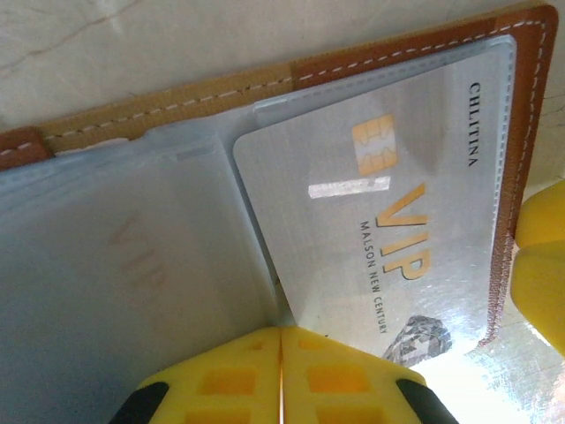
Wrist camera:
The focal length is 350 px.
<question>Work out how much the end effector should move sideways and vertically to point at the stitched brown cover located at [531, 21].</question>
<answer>Roughly 5.0 centimeters right and 7.7 centimeters up.</answer>
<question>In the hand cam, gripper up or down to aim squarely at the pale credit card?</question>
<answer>It's up.</answer>
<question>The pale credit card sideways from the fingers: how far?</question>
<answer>Close to 2.0 centimeters right.</answer>
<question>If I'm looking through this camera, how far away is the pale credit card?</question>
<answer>It's 7.6 centimeters away.</answer>
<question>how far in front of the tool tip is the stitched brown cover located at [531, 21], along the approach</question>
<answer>Around 1.1 centimeters forward.</answer>
